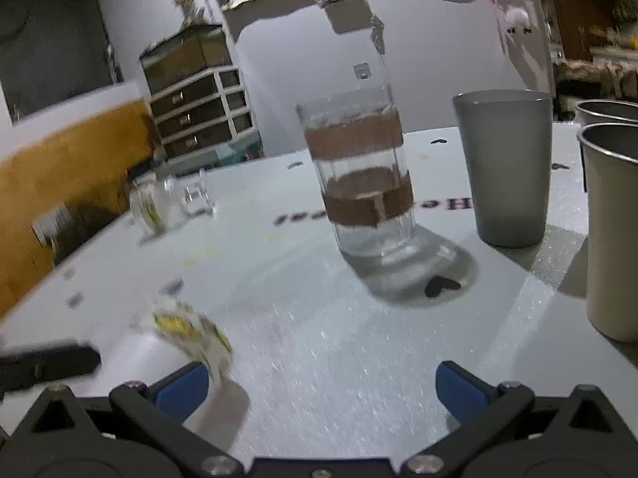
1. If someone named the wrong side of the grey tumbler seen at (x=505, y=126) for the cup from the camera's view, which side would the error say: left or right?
right
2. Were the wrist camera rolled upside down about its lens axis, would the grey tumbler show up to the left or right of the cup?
left
